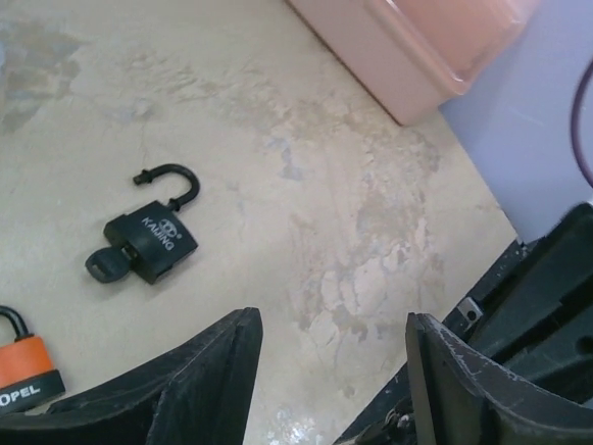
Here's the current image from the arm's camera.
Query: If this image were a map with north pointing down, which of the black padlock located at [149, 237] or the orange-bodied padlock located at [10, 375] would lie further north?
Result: the orange-bodied padlock
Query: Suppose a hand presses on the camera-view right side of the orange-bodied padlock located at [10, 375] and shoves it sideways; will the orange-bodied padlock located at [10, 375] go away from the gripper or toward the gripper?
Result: away from the gripper
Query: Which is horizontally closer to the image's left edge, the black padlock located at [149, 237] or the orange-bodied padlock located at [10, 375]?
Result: the orange-bodied padlock
